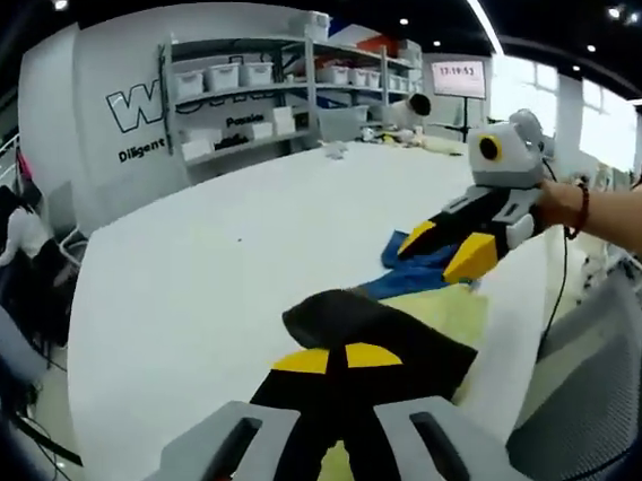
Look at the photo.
3D dist the blue cloth at x=411, y=279 to the wide white table at x=222, y=260 - 0.4 m
the spot at x=422, y=84 vs the pale yellow sheet at x=451, y=312 nearer - the pale yellow sheet at x=451, y=312
distance camera to the spot at x=357, y=75 - 2.7 m
the blue cloth at x=411, y=279 distance from lens - 0.4 m
estimated depth of the wide white table at x=222, y=260 - 0.5 m
direct distance the pale yellow sheet at x=451, y=312–the spot at x=411, y=44 - 5.6 m
the spot at x=373, y=99 to the spot at x=357, y=75 dist - 1.2 m
